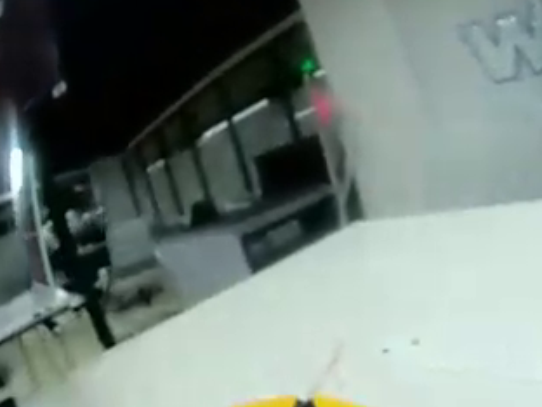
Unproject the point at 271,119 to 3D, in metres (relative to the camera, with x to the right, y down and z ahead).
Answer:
(0.005, -0.922, 3.959)

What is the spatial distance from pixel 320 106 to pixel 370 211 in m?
0.889

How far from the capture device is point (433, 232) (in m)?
0.746

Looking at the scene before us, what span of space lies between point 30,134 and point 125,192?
4.977m

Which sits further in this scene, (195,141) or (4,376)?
(195,141)

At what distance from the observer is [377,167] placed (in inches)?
102.99

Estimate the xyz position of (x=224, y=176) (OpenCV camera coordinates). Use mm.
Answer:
(-576, -339, 4593)

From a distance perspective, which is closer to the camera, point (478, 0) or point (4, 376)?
point (478, 0)

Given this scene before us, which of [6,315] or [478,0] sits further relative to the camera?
[478,0]

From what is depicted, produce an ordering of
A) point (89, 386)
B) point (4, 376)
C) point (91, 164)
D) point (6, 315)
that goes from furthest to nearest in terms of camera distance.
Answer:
point (91, 164), point (4, 376), point (6, 315), point (89, 386)

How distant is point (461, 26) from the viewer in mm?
2125

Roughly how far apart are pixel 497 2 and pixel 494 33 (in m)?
0.240

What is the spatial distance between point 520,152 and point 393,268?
212.9 centimetres

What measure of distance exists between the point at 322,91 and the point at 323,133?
338 mm

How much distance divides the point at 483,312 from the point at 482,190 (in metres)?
2.343

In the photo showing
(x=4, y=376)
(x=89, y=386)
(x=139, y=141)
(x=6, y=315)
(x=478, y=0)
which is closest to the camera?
(x=89, y=386)

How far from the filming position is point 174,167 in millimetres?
5205

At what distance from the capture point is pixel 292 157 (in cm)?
343.7

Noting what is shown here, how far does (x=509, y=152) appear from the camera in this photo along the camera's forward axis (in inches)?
83.71

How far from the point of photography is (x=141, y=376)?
0.471m

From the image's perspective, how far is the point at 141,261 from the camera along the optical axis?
3006mm

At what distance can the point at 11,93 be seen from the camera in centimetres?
48.9

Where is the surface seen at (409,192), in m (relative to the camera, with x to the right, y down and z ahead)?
(0.983, -0.089, 2.503)
